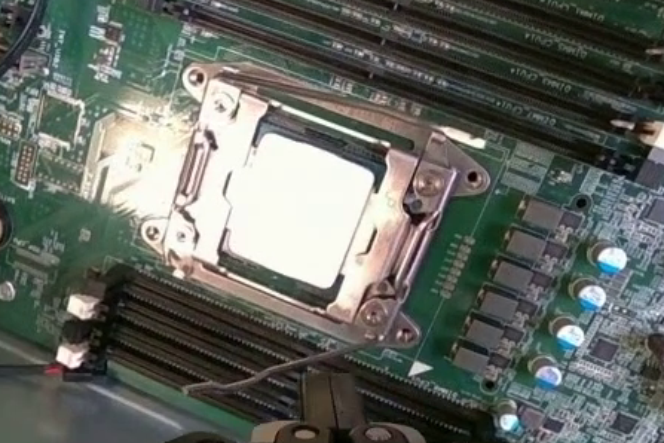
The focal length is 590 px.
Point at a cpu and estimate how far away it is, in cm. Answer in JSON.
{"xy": [299, 207], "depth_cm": 18.6}
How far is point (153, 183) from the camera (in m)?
0.20
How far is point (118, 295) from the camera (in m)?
0.21
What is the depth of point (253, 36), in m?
0.18
